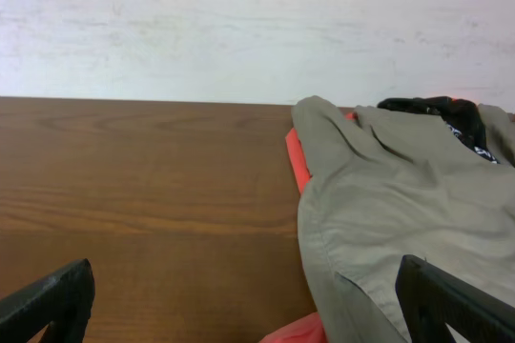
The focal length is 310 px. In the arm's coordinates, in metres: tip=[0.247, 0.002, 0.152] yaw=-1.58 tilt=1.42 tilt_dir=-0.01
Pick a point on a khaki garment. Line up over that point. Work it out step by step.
Khaki garment: pixel (404, 195)
Where the gripper would land: below the image
Error right in the image ~ 0.181 m
Error up in the image ~ 0.215 m
Image right, in the arm's axes = (cos(yaw), sin(yaw)) = (cos(-1.58), sin(-1.58)) = (-0.009, -1.000)
Image up, in the arm's axes = (-sin(yaw), cos(yaw)) = (1.000, -0.009)
Move = error right * image right + error up * image up = 0.181 * (-0.009, -1.000) + 0.215 * (1.000, -0.009) = (0.213, -0.183) m
New position = tip + move = (0.247, 0.002) + (0.213, -0.183) = (0.460, -0.181) m
Distance to move = sqrt(0.213**2 + (-0.183)**2) = 0.281 m
Lined up before moving (within 0.02 m)? 0.281 >= 0.02, so no
